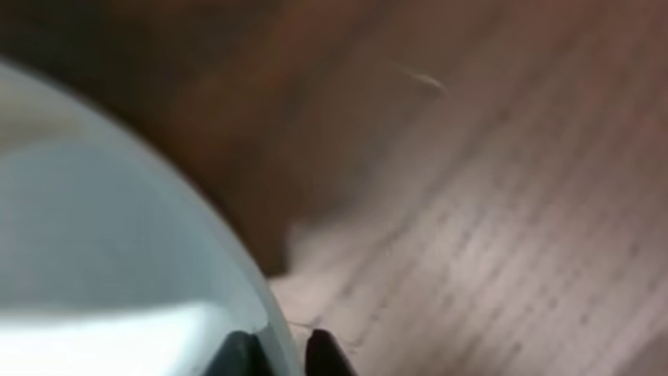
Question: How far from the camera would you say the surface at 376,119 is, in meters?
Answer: Estimated at 0.107 m.

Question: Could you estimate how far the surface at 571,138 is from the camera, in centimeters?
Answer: 11.7 cm.

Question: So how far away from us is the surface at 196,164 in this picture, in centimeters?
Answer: Roughly 10.2 cm.

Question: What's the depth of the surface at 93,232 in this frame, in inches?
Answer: Approximately 3.9 in.

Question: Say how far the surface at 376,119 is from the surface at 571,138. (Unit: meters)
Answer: Around 0.043 m, point to point.

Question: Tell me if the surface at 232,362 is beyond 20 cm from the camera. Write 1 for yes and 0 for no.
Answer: 0

